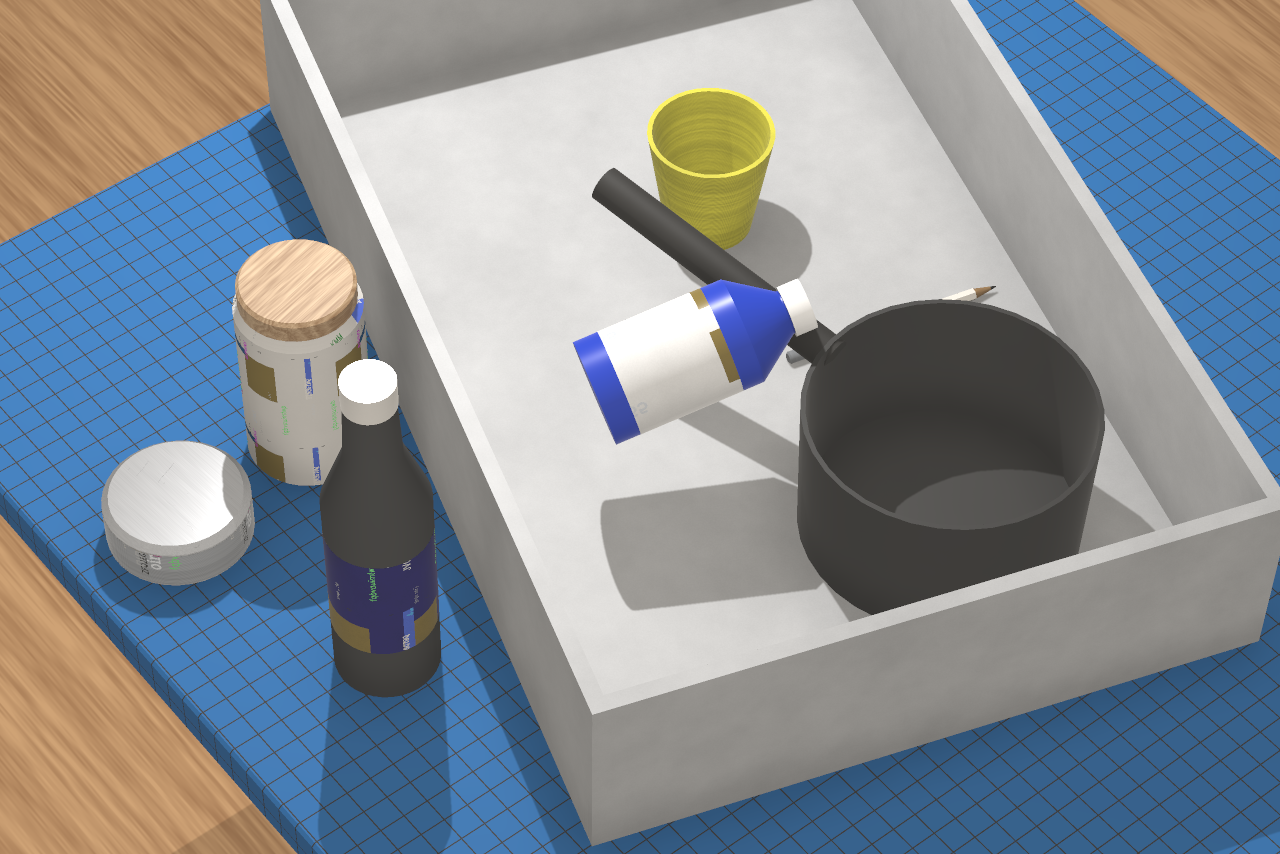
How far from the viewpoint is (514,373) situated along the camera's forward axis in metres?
2.06

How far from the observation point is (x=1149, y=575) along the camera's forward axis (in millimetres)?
1849

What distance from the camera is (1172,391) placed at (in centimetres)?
193.9

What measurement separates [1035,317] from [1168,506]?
16.8 cm

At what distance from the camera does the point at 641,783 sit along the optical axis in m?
1.82

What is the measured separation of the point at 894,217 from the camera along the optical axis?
7.050 feet

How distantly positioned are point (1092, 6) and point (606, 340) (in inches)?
57.98

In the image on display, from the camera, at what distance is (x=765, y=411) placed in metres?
2.04

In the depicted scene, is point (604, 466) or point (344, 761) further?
point (604, 466)

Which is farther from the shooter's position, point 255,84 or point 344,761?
point 255,84

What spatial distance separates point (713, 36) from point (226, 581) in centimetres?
53.4

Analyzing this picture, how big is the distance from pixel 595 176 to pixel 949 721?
18.55 inches

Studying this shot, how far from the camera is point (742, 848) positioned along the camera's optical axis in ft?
6.05

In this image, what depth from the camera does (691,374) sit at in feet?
6.28

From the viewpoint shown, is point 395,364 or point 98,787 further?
point 98,787

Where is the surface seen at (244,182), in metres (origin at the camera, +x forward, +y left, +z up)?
(2.166, 0.249, 0.154)

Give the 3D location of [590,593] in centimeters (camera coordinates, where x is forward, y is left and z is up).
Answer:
(195.3, 2.8, -9.4)
